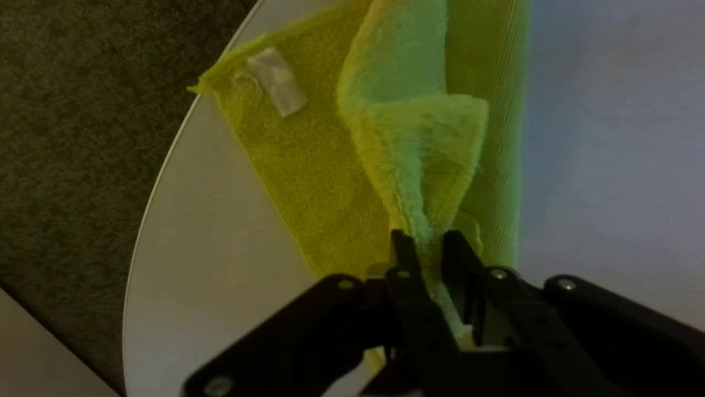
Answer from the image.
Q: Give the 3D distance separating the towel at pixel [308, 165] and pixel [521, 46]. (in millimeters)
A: 139
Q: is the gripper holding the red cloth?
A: no, the cloth is yellow-green
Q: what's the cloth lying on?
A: The cloth is lying on a pale table with a curved edge.
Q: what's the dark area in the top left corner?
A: It's a dark, speckled floor that looks like carpet.
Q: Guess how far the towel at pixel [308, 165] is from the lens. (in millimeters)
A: 261
